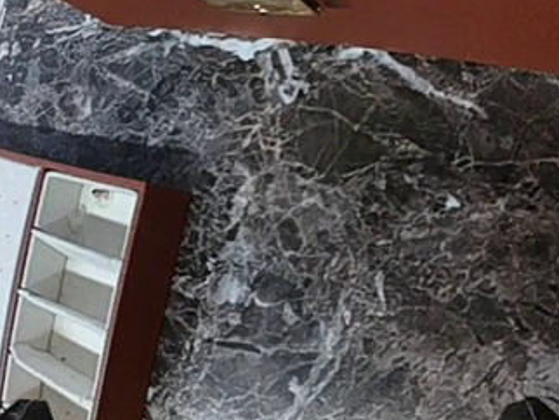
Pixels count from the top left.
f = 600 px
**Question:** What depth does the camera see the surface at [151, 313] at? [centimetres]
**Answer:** roughly 20.2 centimetres

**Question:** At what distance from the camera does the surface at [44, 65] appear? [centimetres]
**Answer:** roughly 27.0 centimetres

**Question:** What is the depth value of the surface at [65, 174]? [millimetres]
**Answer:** roughly 214 millimetres

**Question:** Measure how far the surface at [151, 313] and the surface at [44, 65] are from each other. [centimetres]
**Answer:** roughly 14.4 centimetres

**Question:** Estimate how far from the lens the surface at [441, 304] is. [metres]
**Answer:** roughly 0.159 metres

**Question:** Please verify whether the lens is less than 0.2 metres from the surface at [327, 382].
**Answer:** yes

